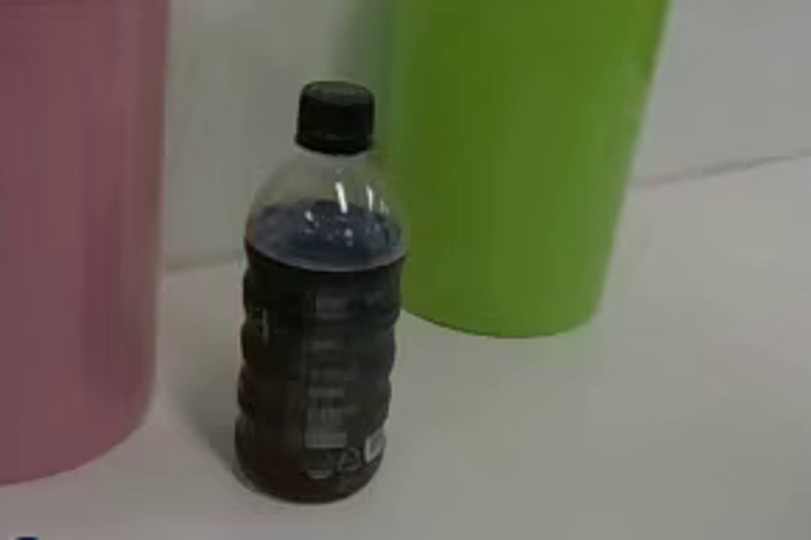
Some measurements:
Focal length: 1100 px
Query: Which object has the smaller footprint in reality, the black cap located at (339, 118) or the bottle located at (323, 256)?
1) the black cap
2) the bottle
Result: 1
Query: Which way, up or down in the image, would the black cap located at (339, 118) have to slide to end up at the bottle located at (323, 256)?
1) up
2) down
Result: 2
